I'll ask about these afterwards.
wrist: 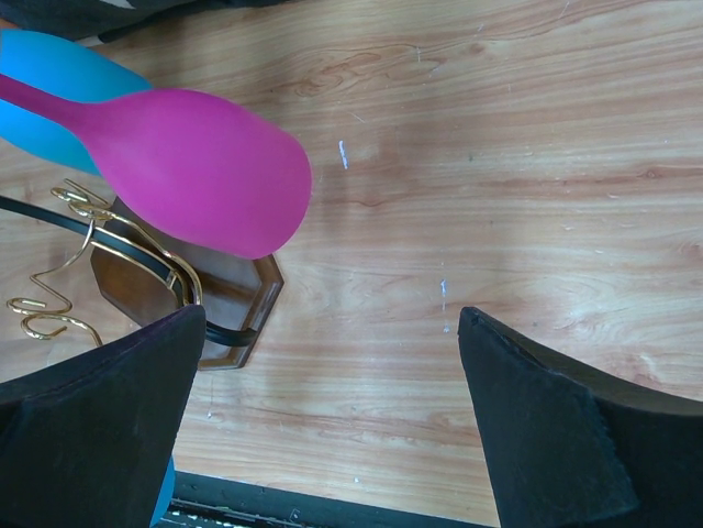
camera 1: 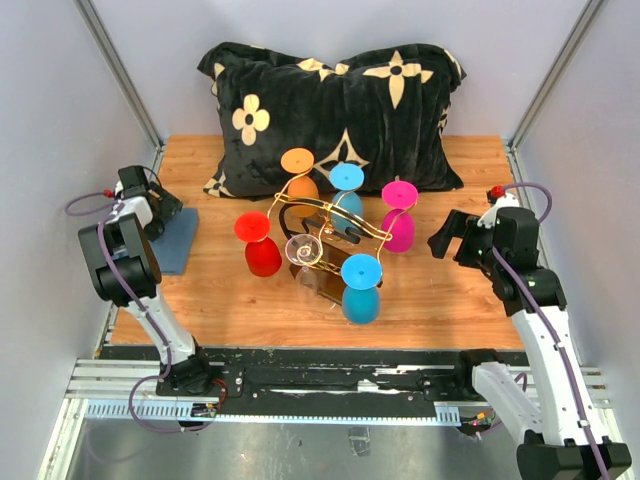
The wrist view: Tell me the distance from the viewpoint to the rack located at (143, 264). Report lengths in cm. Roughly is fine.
Roughly 41 centimetres from the viewpoint.
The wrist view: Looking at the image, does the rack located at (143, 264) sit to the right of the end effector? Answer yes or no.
no
